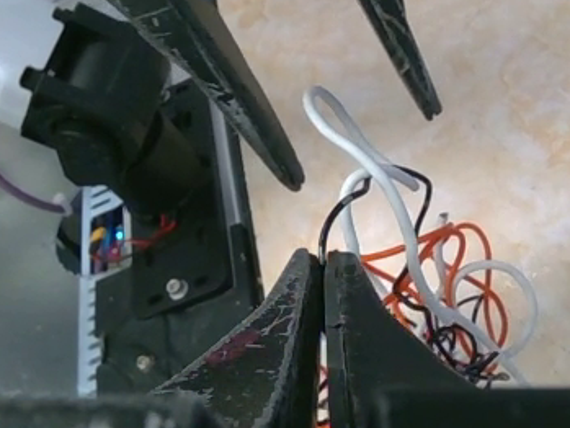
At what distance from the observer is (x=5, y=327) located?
20.97 inches

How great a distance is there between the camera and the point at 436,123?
46.1 centimetres

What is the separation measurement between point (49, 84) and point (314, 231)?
183mm

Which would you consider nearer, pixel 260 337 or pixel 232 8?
pixel 260 337

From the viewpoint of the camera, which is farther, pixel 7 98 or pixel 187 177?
pixel 187 177

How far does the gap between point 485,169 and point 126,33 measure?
0.23m

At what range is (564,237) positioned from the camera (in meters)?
0.38

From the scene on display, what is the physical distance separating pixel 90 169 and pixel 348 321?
14.27 inches

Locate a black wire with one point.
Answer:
(325, 229)

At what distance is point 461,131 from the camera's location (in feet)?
1.48

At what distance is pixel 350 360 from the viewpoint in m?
0.09

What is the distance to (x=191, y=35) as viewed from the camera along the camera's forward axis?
0.532 ft

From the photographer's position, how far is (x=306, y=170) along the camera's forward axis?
0.49 meters

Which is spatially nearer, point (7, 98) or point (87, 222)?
point (7, 98)

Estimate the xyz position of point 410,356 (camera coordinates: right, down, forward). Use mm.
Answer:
(16, 18, 89)

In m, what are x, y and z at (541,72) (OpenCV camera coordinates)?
(0.168, -0.092, 0.443)

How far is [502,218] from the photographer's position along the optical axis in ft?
1.34

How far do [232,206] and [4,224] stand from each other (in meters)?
0.21
